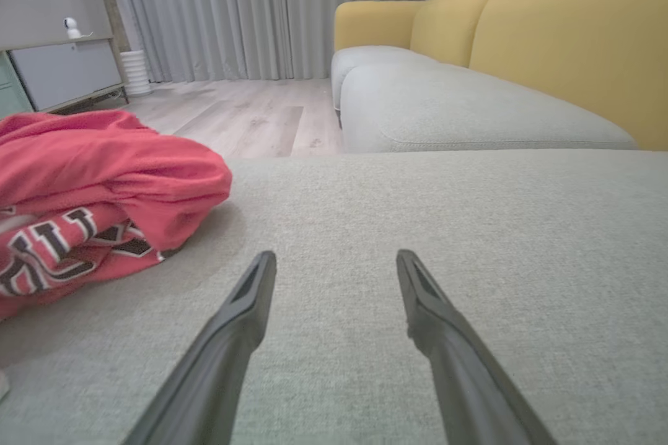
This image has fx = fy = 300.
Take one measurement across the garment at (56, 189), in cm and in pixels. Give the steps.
Real size ≈ 12.3 cm
Edges: (23, 113), (97, 280)
Apparent size = √((97 - 23)² + (280 - 113)²) = 183 px
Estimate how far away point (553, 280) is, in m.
0.192
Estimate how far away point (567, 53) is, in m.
0.837
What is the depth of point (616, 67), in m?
0.689
